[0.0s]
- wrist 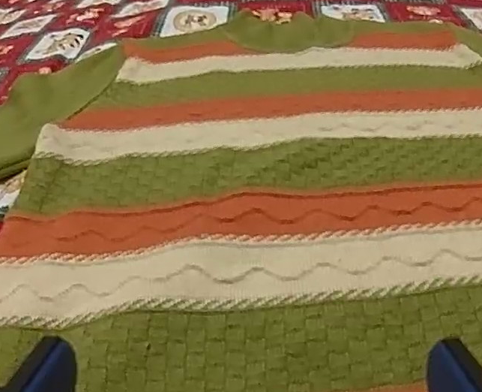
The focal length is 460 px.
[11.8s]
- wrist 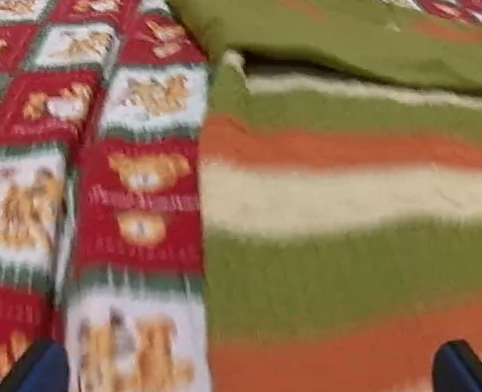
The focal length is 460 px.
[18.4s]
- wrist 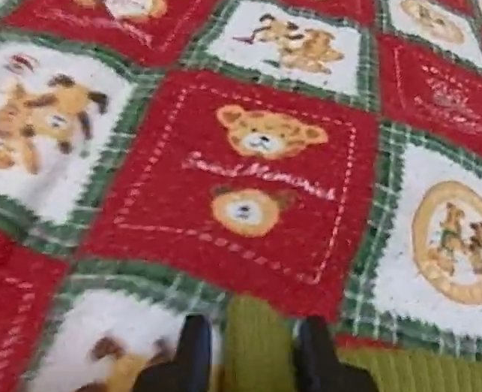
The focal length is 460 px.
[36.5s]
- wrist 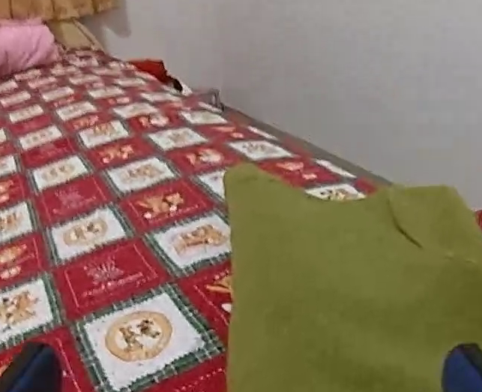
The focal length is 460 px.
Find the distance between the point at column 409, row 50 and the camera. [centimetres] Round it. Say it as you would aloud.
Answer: one hundred twenty-nine centimetres
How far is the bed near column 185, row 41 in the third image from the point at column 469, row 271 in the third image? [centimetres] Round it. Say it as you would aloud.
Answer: sixteen centimetres
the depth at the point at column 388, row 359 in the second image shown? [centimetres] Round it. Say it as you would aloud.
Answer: seventeen centimetres
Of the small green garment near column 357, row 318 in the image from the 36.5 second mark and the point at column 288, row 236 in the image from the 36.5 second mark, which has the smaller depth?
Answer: the small green garment near column 357, row 318 in the image from the 36.5 second mark
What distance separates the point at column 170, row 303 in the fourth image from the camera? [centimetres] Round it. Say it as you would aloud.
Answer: thirty-five centimetres
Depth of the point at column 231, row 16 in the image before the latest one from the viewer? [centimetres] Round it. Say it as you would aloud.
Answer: twenty-two centimetres
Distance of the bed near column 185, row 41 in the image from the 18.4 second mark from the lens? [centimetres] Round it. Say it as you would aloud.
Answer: twenty centimetres
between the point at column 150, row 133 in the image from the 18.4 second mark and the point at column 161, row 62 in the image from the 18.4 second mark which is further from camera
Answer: the point at column 161, row 62 in the image from the 18.4 second mark
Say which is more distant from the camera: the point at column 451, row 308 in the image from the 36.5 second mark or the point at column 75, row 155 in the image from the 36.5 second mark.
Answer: the point at column 75, row 155 in the image from the 36.5 second mark
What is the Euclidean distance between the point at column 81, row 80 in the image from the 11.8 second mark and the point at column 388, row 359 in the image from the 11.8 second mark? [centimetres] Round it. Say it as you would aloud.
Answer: twenty-six centimetres
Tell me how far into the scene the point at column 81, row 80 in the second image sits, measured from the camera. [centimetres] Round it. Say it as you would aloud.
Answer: thirty centimetres
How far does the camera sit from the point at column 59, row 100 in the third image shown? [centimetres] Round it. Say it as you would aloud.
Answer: sixteen centimetres
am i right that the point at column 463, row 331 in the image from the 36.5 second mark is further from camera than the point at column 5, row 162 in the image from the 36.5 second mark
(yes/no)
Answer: no
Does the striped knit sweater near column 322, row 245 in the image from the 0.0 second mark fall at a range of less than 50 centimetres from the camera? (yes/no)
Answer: yes
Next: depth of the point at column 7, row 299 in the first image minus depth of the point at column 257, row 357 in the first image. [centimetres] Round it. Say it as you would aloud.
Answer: three centimetres
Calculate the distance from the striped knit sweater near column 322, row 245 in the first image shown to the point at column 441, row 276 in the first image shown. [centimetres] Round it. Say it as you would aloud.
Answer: six centimetres
